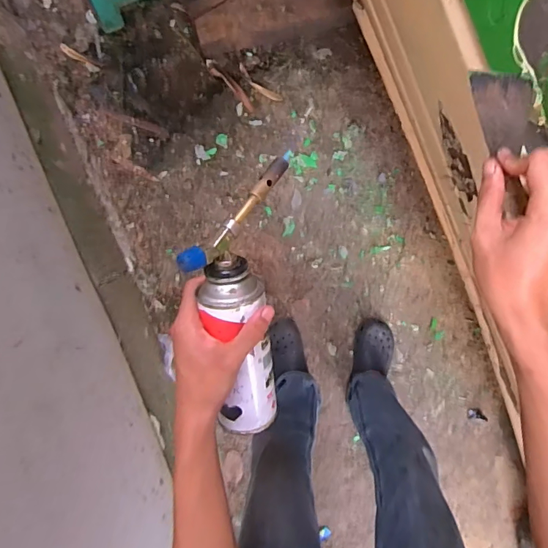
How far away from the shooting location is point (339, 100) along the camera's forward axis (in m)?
1.078

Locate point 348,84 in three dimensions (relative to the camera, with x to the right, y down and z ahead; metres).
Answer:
(0.182, -0.465, 1.076)

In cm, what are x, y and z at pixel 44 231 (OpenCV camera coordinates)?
(-39.1, -7.4, 77.7)

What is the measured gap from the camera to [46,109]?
3.261ft

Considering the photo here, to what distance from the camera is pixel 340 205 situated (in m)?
1.125

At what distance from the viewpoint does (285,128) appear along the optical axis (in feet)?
3.547

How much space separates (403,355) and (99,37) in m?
1.082

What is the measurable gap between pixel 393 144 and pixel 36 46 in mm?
866

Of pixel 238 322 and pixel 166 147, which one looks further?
pixel 166 147

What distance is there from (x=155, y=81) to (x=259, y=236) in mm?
447

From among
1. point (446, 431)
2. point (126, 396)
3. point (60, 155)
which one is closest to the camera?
point (126, 396)

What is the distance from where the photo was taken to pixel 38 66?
1011 millimetres

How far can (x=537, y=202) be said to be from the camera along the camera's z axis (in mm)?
314

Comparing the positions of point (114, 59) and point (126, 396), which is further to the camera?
point (114, 59)

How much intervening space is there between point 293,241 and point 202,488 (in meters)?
0.790

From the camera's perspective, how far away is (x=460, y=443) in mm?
1216

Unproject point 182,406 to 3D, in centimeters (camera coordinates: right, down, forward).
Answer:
(-8.2, 12.0, 41.1)

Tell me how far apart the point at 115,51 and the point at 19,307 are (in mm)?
694

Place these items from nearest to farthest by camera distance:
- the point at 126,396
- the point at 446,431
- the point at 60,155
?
1. the point at 126,396
2. the point at 60,155
3. the point at 446,431

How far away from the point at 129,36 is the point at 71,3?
14.0 cm

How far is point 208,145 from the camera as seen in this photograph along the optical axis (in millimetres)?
1084

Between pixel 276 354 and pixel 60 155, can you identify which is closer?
pixel 60 155

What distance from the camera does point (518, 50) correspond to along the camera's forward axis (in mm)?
389
